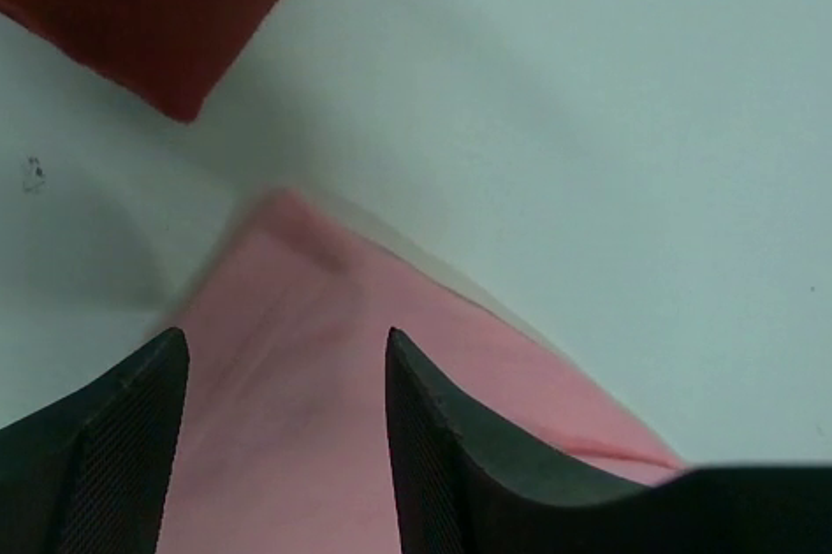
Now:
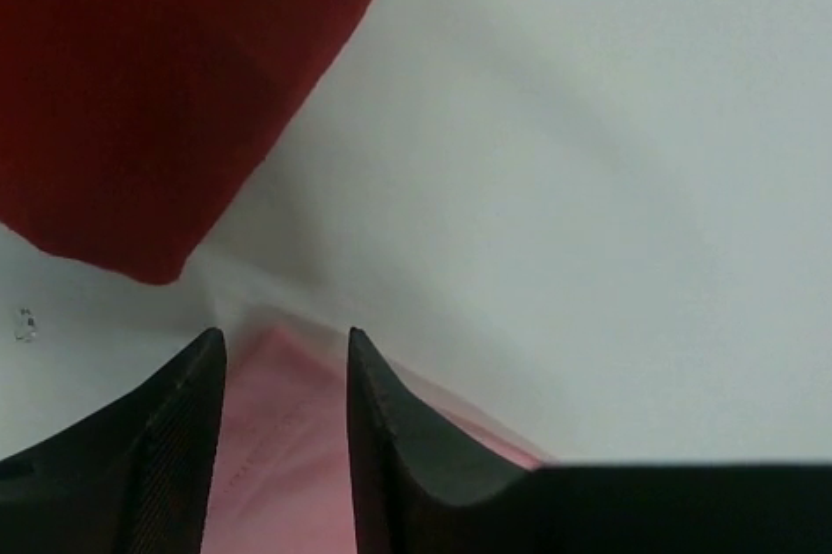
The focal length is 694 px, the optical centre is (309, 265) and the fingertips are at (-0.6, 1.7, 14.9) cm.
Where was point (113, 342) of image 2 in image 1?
[127, 189]
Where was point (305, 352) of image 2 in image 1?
[314, 214]
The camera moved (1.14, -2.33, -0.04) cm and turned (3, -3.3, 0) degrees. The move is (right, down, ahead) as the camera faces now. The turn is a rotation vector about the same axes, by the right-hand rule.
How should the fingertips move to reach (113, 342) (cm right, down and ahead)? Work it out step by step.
Same point in image 1: (127, 189)
Lens distortion: small
Corrected for the turn = (127, 189) rotated by (-3, 3.3, 0) degrees = (170, 226)
Shift in y = 226 - 342 = -116 px
Pixels from centre = 226 - 265 = -39 px
Depth = (focal length * move down - pixels from centre * move ahead) / shift = (694 * (-2.33) - (-39) * (-0.04)) / (-116) = (-1617.02 - 1.56) / (-116) = -1618.58 / (-116) = 14.0 cm
Right of the camera = (x - centre x) * depth / focal length = (113 - 309) * 14.0 / 694 = -4.0 cm
Down from the camera = (y - centre y) * depth / focal length = (342 - 265) * 14.0 / 694 = 1.6 cm
Offset = (right, down, depth) - fingertips = (-4.0, 1.6, 14.0) - (-0.6, 1.7, 14.9) = (-3.4, -0.1, -0.9) cm
If I closed now, would that point be between the fingertips? maybe
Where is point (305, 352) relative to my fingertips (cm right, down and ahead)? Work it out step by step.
Same point in image 1: (314, 214)
Lens distortion: small
Corrected for the turn = (314, 214) rotated by (-3, 3.3, 0) degrees = (354, 250)
Shift in y = 250 - 352 = -102 px
Pixels from centre = 250 - 265 = -15 px
Depth = (focal length * move down - pixels from centre * move ahead) / shift = (694 * (-2.33) - (-15) * (-0.04)) / (-102) = (-1617.02 - 0.6) / (-102) = -1617.62 / (-102) = 15.9 cm
Right of the camera = (x - centre x) * depth / focal length = (305 - 309) * 15.9 / 694 = -0.1 cm
Down from the camera = (y - centre y) * depth / focal length = (352 - 265) * 15.9 / 694 = 2.0 cm
Offset = (right, down, depth) - fingertips = (-0.1, 2.0, 15.9) - (-0.6, 1.7, 14.9) = (0.5, 0.3, 1.0) cm
If I closed now, would that point be between the fingertips? yes
